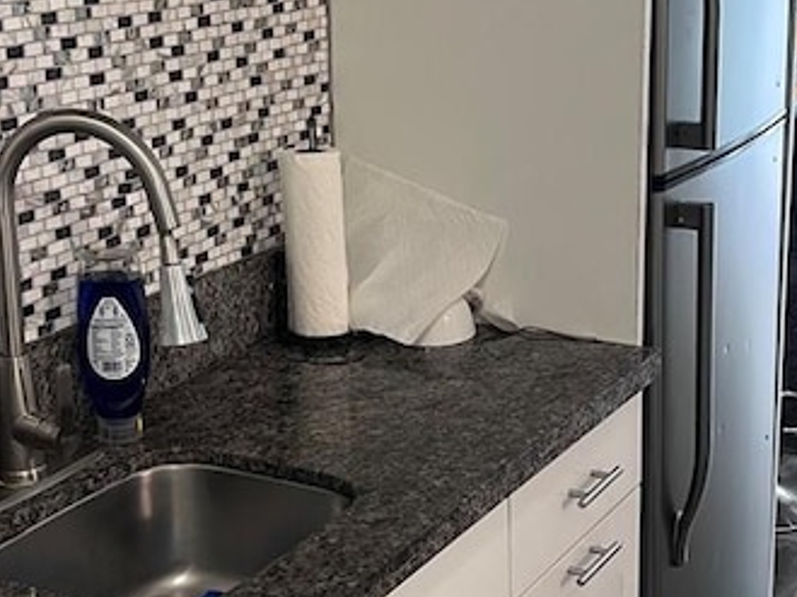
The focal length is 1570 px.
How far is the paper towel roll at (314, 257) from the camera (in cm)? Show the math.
Edge pixels: (310, 150), (321, 341)
Real size ≈ 29.5 cm
Size in pixels = √((321 - 310)² + (341 - 150)²) = 191 px
Distance = focal length × real size / size in pixels = 1570 × 29.5 / 191 = 242.5 cm
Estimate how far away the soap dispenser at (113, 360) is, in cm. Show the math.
Edge pixels: (113, 257), (113, 438)
Real size ≈ 23.5 cm
Size in pixels = 438 - 257 = 181 px
Distance = focal length × real size / size in pixels = 1570 × 23.5 / 181 = 203.8 cm
